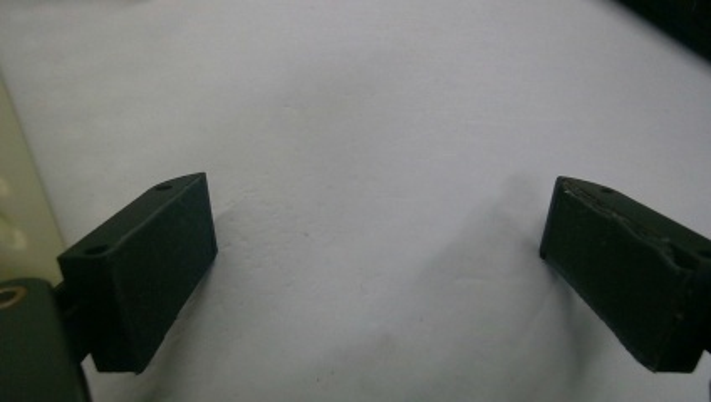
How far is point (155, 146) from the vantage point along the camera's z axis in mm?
111

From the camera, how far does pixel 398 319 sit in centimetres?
9.2

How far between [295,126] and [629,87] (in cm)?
11.8

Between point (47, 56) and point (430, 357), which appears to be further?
point (47, 56)

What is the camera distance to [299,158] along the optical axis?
11.1 cm

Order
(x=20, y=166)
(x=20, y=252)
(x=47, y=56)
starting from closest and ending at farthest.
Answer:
1. (x=20, y=252)
2. (x=20, y=166)
3. (x=47, y=56)

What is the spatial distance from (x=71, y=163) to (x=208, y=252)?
5.5 cm

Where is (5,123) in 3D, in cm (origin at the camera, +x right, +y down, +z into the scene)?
(-10.3, -2.3, 10.7)

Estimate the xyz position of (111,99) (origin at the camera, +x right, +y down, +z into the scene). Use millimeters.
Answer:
(-80, -33, 118)

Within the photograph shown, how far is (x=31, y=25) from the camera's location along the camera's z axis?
13.0 centimetres

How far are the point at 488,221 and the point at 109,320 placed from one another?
91mm

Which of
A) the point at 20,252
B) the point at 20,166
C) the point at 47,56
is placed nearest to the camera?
the point at 20,252

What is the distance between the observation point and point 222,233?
0.329 ft

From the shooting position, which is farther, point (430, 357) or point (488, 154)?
point (488, 154)

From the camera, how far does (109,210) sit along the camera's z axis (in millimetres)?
102

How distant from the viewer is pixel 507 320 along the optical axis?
93 millimetres

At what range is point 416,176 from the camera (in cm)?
10.9

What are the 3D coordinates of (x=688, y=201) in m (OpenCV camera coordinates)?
(0.100, 0.000, 0.109)

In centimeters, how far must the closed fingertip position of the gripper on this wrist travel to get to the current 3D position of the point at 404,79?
4.6

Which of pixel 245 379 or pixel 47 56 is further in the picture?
pixel 47 56

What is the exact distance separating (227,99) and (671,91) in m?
0.154

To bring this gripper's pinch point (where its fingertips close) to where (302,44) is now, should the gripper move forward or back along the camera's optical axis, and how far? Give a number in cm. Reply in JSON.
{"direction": "forward", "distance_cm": 1.8}

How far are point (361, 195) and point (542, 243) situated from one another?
0.169ft

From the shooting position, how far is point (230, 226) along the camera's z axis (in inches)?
3.98

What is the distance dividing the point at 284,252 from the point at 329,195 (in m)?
0.021

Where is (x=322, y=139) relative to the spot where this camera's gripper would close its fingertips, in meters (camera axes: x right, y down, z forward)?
(-0.020, -0.021, 0.002)

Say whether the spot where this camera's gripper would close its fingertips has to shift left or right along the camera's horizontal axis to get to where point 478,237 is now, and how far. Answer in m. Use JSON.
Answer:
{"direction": "right", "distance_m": 0.025}
